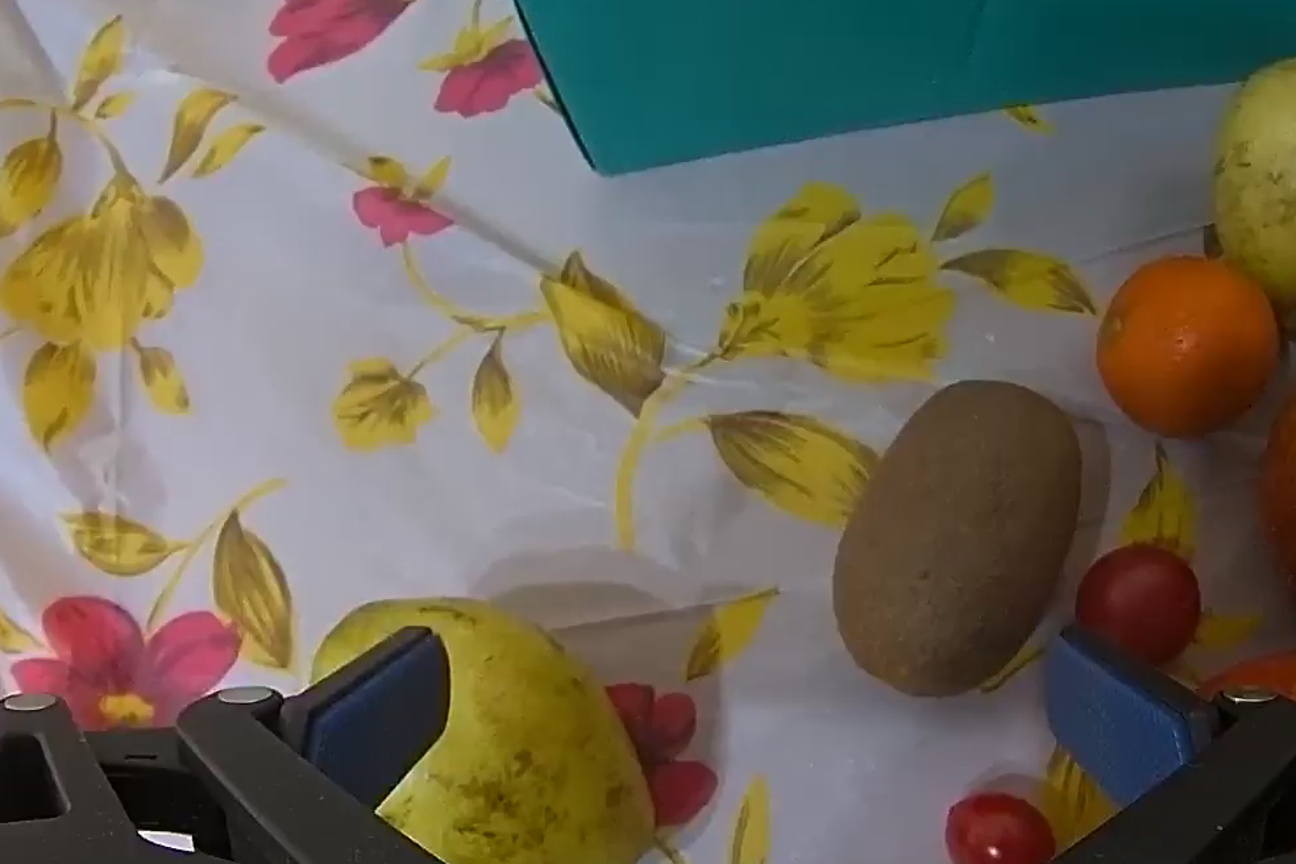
Would the gripper, opening to 9.1 cm, be wide enough for the kiwi? Reply YES or NO. Answer: YES
Relative to the yellow-green pear, tell me if the kiwi is right or left in the image. Answer: right
In this photo, which way must the yellow-green pear travel vertically to reach the kiwi: up or down? Answer: up
